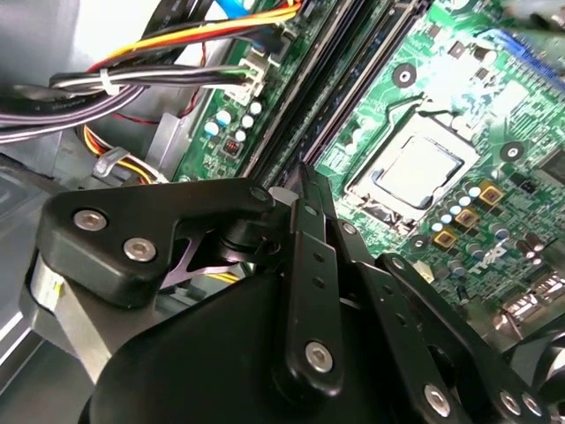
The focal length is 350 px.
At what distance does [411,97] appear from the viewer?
7.11 inches

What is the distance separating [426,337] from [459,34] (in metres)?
0.142

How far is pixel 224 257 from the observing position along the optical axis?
0.363 ft

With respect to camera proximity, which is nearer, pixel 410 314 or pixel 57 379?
pixel 410 314

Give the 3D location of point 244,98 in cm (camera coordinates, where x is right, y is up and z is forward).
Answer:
(-1.8, 5.3, 16.6)

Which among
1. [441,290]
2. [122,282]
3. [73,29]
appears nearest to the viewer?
[122,282]

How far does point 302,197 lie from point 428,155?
9.6 cm

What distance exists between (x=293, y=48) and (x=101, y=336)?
0.156m

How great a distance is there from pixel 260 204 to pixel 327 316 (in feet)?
0.158

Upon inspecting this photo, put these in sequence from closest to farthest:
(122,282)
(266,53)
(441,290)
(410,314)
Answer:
1. (122,282)
2. (410,314)
3. (266,53)
4. (441,290)

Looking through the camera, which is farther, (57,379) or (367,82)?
(57,379)

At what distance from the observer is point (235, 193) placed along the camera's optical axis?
108mm

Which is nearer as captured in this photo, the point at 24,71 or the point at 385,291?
the point at 385,291

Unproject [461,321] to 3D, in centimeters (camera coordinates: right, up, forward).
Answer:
(5.3, -3.3, 10.2)

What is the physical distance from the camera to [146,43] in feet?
0.423

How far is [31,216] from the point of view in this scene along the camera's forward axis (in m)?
0.153

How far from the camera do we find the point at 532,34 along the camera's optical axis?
0.131 m

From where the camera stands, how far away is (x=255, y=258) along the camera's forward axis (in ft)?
0.364

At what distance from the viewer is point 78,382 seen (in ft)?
0.662

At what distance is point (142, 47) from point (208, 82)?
0.028 meters

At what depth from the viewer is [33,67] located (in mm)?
209

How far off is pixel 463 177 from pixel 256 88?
12.8 centimetres

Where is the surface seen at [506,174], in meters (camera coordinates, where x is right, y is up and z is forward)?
(0.128, 0.020, 0.198)
